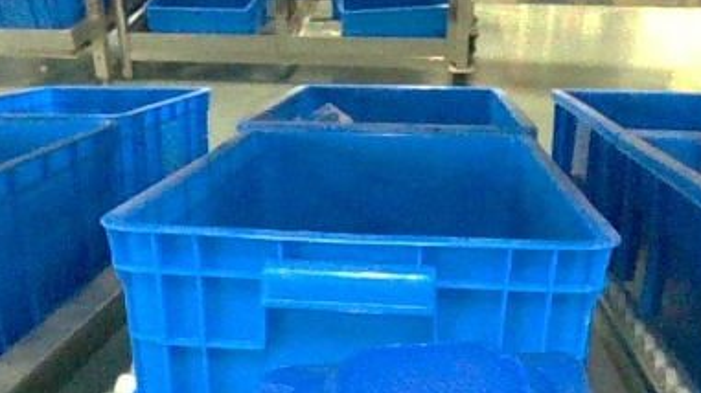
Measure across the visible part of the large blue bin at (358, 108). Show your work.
Real span ≈ 35.0 cm
Edge pixels: (269, 107), (521, 111)
Apparent span = sqrt((521 - 269)^2 + (111 - 107)^2) = 252 px
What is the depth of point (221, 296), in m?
0.471
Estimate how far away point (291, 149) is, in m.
0.858
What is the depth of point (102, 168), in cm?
87.1
